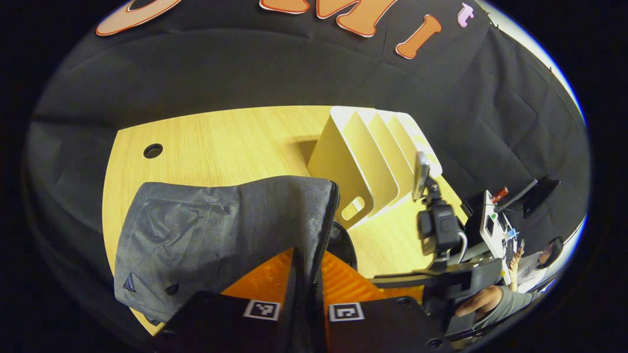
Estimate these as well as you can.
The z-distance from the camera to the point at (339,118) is 0.409 metres.
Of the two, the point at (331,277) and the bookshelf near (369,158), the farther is the bookshelf near (369,158).
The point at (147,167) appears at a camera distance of 0.325 metres.
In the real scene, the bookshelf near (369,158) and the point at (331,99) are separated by 0.437 metres, point to point.
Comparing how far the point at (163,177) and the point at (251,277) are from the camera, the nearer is the point at (251,277).
